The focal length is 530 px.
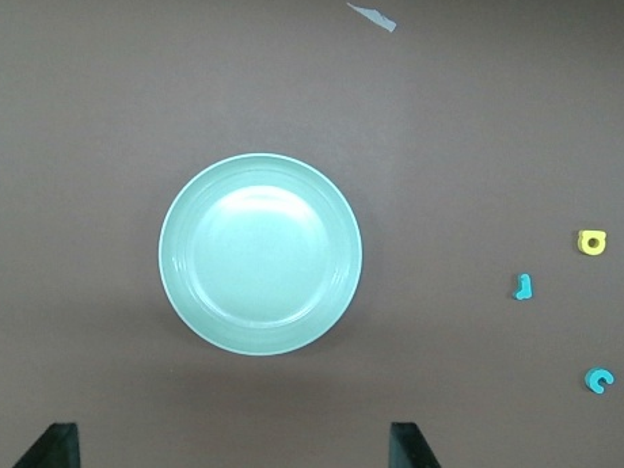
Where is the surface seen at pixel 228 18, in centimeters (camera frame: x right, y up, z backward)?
(-8.5, 21.9, -52.7)

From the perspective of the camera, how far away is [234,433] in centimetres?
53.5

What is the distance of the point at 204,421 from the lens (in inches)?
20.95

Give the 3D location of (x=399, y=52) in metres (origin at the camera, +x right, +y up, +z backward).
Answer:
(0.088, 0.184, -0.541)

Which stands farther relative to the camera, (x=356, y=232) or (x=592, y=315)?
(x=592, y=315)

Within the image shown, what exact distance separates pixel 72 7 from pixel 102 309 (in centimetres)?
31.0

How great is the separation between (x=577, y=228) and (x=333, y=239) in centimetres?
25.3

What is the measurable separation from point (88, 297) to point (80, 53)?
0.249 m

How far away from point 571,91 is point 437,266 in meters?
0.225

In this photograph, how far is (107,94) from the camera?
20.40 inches

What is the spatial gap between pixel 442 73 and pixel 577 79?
138 mm

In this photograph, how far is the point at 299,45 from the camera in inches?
20.99

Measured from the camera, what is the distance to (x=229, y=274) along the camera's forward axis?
1.719ft

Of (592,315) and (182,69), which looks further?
(592,315)

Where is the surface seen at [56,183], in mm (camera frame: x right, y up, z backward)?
(-261, 51, -516)

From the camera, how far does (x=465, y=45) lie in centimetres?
54.7

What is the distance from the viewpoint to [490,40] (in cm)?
54.9

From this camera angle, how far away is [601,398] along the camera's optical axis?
22.21 inches

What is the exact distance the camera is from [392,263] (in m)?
0.545

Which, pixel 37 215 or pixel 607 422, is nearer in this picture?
pixel 37 215

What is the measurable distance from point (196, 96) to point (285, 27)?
4.51 inches
